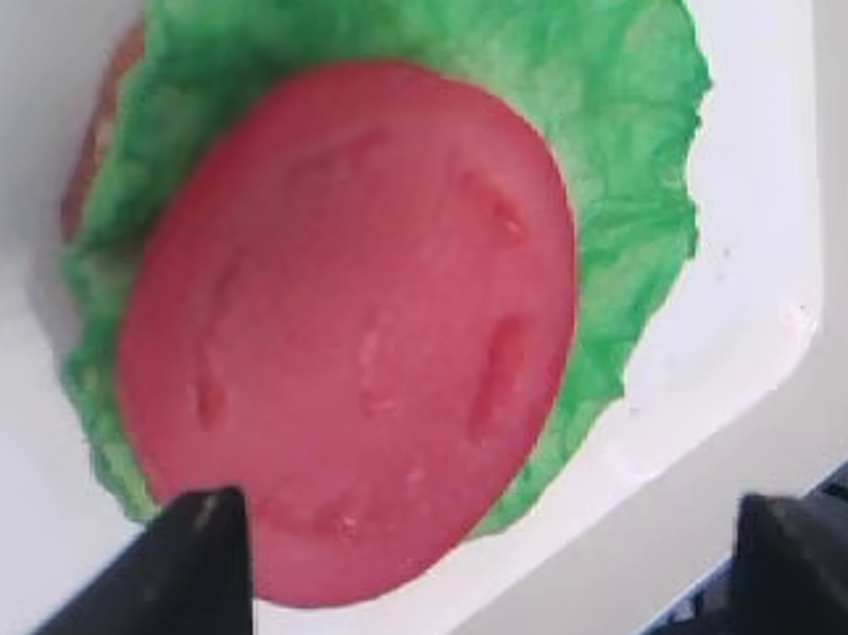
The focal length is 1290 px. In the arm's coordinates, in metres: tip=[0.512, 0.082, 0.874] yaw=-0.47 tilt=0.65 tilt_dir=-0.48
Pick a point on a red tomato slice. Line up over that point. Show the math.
Red tomato slice: pixel (351, 320)
Going straight down, the gripper lands at: (216, 338)
Gap right in the picture ≈ 0.017 m
Gap up in the picture ≈ 0.000 m
Picture right, in the arm's axes = (cos(yaw), sin(yaw)) = (cos(-0.47), sin(-0.47)) = (0.892, -0.453)
Picture up, in the arm's axes = (-sin(yaw), cos(yaw)) = (0.453, 0.892)
Move = gap right · picture right + gap up · picture up = 0.017 · (0.892, -0.453) + 0.000 · (0.453, 0.892) = (0.015, -0.008) m
Target = tip + move = (0.512, 0.082) + (0.015, -0.008) = (0.527, 0.074) m
Length of the move = √(0.015² + (-0.008)²) = 0.017 m
Lined up before the move (within 0.02 m)? 0.017 < 0.02, so yes
